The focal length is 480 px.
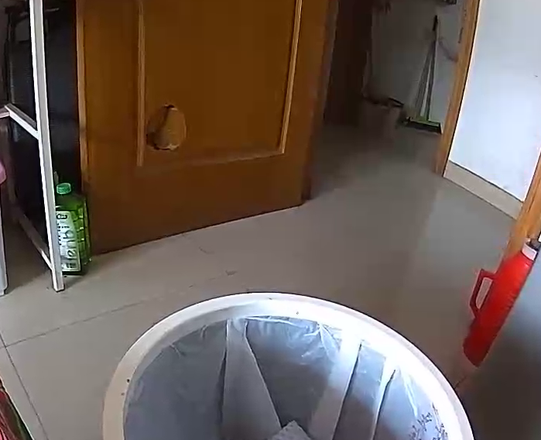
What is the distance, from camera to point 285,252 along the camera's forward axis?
4.605 ft

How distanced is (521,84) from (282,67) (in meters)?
1.388

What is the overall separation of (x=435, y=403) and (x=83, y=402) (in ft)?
2.279

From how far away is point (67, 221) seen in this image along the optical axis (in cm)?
103.8

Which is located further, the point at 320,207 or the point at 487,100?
the point at 487,100

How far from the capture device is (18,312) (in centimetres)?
95.7

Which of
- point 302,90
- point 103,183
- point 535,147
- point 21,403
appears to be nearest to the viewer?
point 21,403

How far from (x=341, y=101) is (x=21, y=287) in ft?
7.535

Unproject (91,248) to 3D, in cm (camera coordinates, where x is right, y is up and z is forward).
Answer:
(-46.7, -6.7, 118.9)

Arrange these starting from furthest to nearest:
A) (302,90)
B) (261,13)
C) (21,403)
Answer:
(302,90) > (261,13) > (21,403)

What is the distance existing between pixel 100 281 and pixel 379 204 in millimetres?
1182

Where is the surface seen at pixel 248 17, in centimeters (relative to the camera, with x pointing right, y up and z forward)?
(-2.9, 55.8, 122.8)

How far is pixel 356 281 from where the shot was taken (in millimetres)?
1344

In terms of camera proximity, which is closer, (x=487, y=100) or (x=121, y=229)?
(x=121, y=229)

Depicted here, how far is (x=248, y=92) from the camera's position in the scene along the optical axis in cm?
133.9

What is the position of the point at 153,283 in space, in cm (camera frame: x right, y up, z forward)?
(-28.9, -15.5, 114.9)

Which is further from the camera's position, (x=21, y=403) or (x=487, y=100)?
(x=487, y=100)

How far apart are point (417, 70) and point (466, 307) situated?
99.95 inches

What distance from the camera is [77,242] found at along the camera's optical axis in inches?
42.36

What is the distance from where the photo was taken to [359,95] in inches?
117.48

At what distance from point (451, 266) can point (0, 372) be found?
1.404 m

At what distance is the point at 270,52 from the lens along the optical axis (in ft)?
4.358

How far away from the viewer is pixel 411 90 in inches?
135.07
